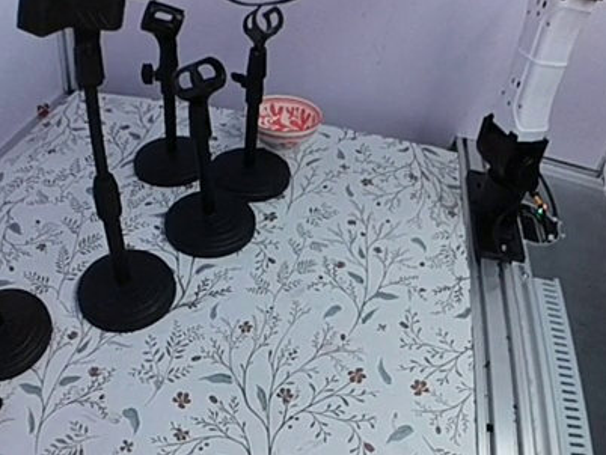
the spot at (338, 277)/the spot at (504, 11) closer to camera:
the spot at (338, 277)
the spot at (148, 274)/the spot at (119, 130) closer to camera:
the spot at (148, 274)
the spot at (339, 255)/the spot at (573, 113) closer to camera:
the spot at (339, 255)
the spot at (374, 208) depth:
68.5 centimetres
